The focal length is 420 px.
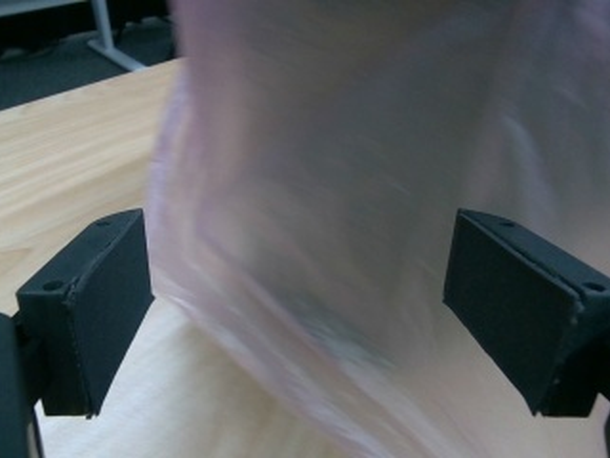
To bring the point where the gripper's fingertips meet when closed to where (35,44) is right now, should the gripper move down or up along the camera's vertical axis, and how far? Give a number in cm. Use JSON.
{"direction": "up", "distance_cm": 87.4}

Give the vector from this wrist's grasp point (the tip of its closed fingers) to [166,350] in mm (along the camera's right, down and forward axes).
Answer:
(-72, 57, 100)

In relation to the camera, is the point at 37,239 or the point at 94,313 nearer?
the point at 94,313

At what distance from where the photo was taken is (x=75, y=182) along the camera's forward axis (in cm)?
29.7

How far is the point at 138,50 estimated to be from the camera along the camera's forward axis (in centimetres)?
194.4

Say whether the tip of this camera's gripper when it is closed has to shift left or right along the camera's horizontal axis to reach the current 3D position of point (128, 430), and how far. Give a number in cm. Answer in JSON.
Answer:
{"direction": "left", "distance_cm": 8.0}

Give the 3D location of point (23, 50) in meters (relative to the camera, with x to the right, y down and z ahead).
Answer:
(-1.304, -0.829, 1.790)

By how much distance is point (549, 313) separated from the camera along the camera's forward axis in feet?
0.251

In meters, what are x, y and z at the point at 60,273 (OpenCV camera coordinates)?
(-0.043, 0.008, 0.069)

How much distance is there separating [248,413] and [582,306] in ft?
0.545

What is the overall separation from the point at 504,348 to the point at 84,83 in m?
1.970

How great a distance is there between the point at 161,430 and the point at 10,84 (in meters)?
1.929

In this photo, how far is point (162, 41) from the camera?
2.065m

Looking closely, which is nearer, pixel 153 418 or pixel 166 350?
pixel 153 418

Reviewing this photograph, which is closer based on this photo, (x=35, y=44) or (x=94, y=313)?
(x=94, y=313)

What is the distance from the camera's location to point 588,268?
0.079 meters

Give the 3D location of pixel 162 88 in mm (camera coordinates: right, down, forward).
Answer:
(-149, -147, 420)

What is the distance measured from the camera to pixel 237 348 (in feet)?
0.709

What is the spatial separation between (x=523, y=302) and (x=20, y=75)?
2.117 m

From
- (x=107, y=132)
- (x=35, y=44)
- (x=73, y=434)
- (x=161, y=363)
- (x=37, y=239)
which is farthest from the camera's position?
(x=35, y=44)

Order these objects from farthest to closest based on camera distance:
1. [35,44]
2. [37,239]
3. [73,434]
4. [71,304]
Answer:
[35,44], [37,239], [73,434], [71,304]

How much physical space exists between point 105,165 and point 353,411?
257 mm

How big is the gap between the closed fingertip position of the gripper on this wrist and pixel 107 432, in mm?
141

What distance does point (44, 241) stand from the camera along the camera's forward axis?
0.252 metres

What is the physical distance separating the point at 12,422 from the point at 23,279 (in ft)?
0.748

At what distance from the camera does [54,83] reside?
1.637 meters

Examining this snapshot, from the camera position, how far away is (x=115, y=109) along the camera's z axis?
37.8 cm
